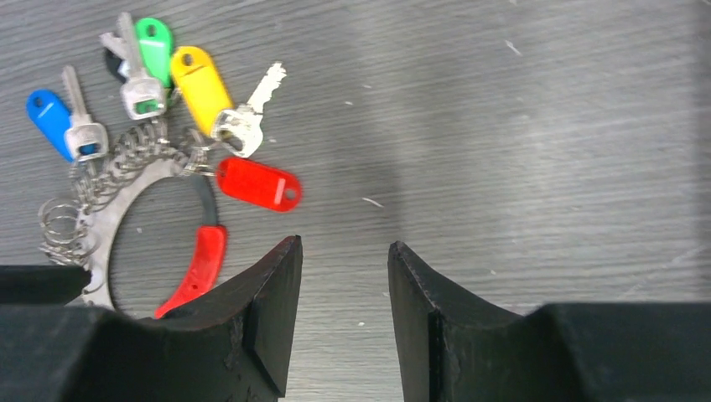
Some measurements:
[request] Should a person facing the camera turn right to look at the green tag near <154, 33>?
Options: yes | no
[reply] yes
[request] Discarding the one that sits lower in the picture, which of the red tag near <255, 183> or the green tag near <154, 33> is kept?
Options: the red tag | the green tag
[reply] the green tag
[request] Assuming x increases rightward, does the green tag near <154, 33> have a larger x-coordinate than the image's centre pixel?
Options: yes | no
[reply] no
